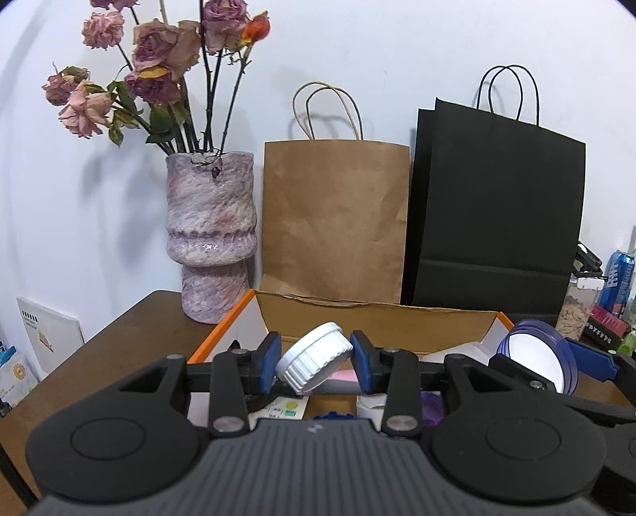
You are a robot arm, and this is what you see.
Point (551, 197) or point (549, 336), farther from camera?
Point (551, 197)
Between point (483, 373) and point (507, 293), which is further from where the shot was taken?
Point (507, 293)
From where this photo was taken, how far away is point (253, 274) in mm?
503 mm
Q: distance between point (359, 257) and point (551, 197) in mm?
289 mm
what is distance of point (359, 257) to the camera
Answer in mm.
396 mm
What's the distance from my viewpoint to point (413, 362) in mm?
95 mm
